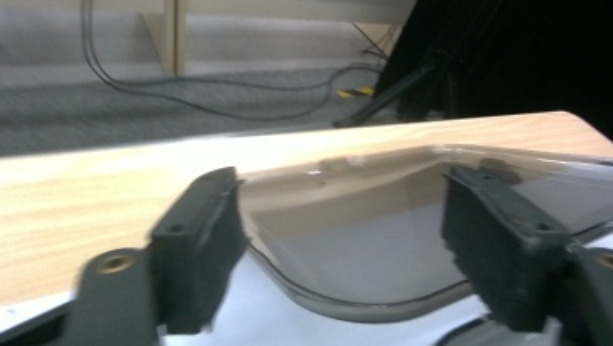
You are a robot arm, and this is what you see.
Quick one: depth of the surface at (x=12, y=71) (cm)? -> 113.1
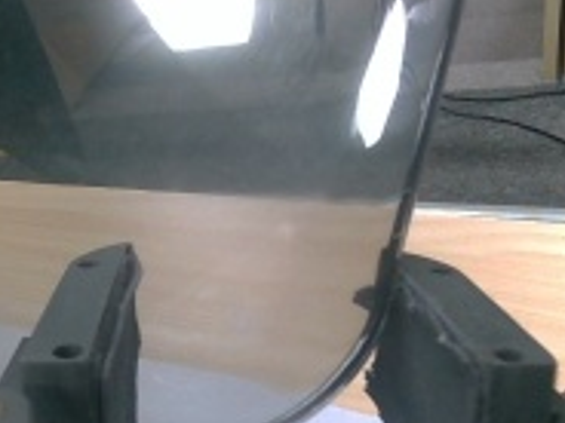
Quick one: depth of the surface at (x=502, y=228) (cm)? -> 26.6
